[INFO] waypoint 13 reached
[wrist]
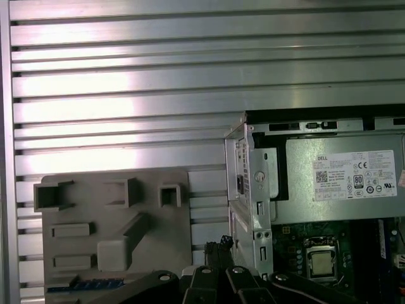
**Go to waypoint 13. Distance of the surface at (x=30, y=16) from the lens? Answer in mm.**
385 mm from the camera.

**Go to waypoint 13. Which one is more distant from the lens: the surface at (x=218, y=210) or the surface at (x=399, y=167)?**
The farther one is the surface at (x=218, y=210).

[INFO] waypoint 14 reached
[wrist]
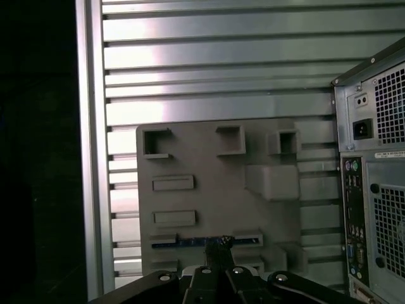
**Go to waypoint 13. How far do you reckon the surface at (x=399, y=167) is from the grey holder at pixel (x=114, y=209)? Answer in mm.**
My estimate is 350 mm.

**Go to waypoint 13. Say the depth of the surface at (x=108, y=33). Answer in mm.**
386 mm, roughly.

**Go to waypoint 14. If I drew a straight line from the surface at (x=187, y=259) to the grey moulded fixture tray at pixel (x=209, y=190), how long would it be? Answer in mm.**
It's about 97 mm.

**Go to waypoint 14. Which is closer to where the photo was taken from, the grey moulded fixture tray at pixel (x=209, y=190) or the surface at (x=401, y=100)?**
The surface at (x=401, y=100) is nearer the lens.

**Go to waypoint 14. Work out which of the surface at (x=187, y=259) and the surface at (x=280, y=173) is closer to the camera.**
the surface at (x=280, y=173)

